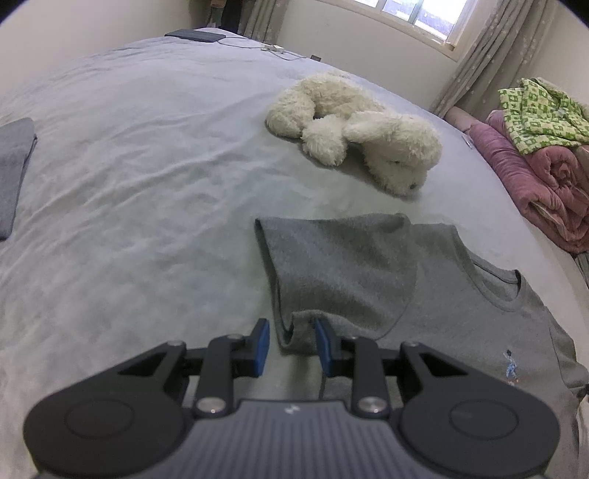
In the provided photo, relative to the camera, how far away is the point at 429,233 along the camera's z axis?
330 millimetres

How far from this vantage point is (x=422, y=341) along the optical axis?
230 millimetres

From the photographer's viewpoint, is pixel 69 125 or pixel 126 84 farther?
pixel 126 84

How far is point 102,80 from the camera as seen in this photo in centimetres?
39.8

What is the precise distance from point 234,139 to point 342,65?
204.1cm

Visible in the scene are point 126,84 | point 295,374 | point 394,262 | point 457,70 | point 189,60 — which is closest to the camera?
point 295,374

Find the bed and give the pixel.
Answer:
[147,165]

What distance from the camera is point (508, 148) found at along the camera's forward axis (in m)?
0.735

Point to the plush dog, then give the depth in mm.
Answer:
(353,128), 344 mm

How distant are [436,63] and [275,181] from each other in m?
2.190

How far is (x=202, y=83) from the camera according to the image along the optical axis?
18.48 inches

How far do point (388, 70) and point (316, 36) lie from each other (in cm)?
62.0

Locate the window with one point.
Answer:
(416, 15)

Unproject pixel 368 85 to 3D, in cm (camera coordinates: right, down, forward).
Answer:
(33.4, -75.1, 97.3)

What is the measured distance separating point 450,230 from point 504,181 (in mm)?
705

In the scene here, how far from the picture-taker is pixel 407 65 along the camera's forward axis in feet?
5.227

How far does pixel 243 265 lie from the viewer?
22.4 cm

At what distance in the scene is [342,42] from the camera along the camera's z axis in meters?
1.615

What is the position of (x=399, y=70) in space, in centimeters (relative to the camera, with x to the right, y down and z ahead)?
(84.8, -147.8, 164.5)
